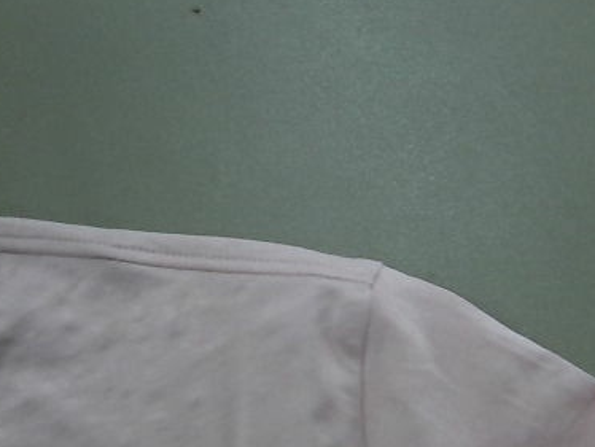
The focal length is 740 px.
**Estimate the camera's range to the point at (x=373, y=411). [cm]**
Around 21cm

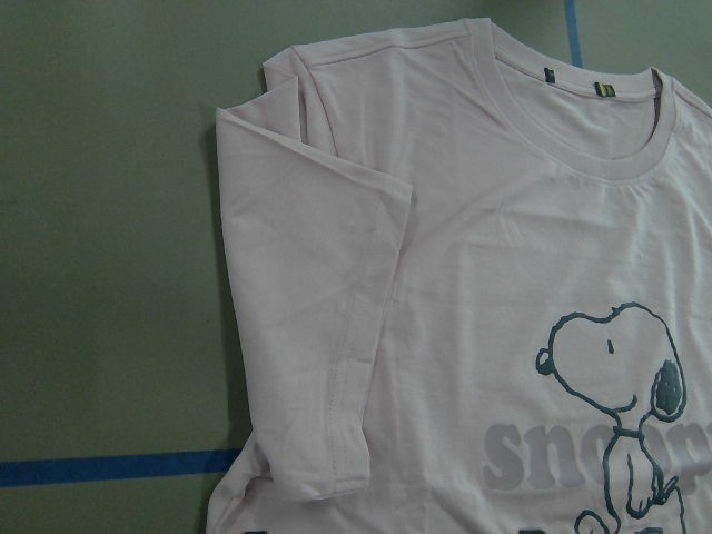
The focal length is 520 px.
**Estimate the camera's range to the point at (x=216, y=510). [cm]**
Around 23cm

